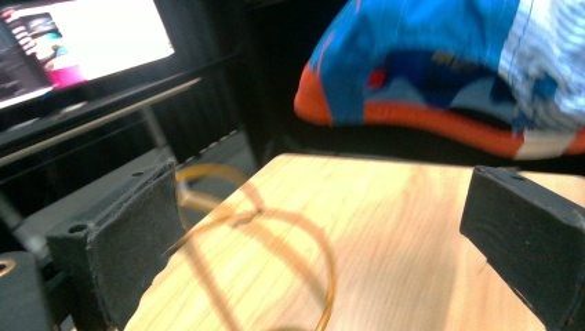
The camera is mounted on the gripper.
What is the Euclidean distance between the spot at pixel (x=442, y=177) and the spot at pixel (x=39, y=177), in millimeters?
1781 millimeters
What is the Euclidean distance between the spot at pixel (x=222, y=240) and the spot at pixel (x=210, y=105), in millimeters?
2191 millimeters
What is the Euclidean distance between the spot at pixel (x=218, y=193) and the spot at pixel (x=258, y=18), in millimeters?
1060 millimeters
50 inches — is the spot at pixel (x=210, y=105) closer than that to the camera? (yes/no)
no
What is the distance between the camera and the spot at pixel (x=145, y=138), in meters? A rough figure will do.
1.84 meters
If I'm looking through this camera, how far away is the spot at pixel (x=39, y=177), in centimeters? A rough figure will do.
147 centimeters
